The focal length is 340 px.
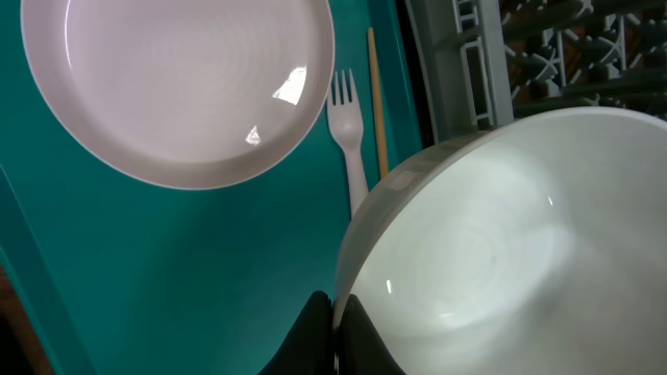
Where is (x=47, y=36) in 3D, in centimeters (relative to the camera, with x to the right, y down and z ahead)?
(-17.4, -9.2, 20.4)

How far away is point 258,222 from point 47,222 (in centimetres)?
14.8

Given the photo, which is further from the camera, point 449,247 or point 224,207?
point 224,207

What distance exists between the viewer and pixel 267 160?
0.773 feet

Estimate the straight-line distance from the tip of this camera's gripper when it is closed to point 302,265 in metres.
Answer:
0.180

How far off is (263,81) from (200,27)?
0.052m

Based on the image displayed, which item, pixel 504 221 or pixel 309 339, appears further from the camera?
pixel 504 221

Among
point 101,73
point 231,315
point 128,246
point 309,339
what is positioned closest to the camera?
point 309,339

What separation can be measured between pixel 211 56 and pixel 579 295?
24.2cm

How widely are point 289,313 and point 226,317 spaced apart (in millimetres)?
50

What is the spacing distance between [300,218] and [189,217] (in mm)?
83

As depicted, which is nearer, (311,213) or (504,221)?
(504,221)

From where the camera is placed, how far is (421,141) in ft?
0.831

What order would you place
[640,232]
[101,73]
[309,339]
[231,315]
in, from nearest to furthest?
1. [309,339]
2. [640,232]
3. [101,73]
4. [231,315]

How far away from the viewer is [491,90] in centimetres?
16.5

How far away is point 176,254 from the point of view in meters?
0.256

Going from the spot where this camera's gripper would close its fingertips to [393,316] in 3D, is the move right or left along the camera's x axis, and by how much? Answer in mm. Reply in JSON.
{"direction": "right", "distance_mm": 24}

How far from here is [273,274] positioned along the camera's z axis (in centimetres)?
27.0

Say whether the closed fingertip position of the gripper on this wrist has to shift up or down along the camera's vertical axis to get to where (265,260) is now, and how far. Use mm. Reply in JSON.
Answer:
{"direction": "down", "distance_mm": 23}

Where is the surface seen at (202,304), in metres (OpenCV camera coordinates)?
(-0.104, 0.092, 0.266)

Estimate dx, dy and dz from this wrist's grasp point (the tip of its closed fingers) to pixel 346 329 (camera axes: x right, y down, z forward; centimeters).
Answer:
(0.3, -0.4, -2.4)

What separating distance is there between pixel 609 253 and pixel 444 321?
6.4 centimetres

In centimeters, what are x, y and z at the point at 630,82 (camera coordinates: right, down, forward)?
(22.4, -8.0, 25.4)

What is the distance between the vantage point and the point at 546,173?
0.383 feet

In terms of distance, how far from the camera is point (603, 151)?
0.316 feet

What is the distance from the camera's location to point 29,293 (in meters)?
0.235

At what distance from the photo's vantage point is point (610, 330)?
0.399ft
